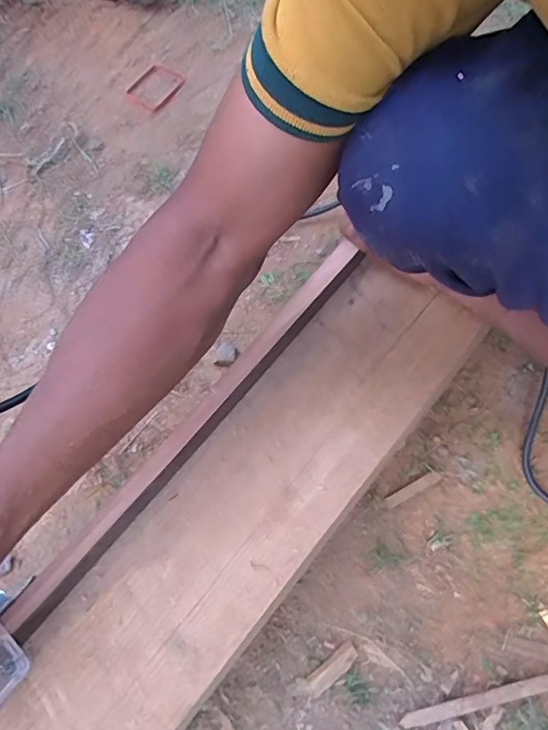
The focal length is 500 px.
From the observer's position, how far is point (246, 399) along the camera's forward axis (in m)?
0.46

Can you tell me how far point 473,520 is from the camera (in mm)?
489

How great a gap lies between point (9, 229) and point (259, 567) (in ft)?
1.73

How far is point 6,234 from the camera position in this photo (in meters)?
0.64

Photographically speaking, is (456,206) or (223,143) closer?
(456,206)

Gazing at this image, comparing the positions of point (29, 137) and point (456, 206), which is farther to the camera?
point (29, 137)

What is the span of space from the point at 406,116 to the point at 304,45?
61 mm

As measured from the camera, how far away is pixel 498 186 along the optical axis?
245 mm

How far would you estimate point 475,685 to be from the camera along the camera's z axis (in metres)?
0.43

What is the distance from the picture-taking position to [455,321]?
0.47 m

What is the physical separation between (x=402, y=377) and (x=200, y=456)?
192 millimetres

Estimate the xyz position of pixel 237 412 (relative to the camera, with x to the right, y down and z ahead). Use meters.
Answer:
(-0.033, 0.043, 0.454)

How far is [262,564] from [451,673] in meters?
0.20

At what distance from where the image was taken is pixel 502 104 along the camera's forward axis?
23.7 cm

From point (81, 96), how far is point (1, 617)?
27.03 inches

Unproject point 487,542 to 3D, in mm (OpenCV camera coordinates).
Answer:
(200, 165, 477)

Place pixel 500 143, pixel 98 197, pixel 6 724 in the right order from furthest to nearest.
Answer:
pixel 98 197 > pixel 6 724 > pixel 500 143

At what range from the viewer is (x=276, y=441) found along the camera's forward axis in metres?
0.44

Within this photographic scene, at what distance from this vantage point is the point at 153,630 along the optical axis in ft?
1.26

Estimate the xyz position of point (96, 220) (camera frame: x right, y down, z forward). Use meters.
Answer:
(-0.228, -0.185, 0.639)

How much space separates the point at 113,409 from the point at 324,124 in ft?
0.70

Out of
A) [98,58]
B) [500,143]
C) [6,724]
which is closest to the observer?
[500,143]

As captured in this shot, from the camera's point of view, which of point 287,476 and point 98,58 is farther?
point 98,58
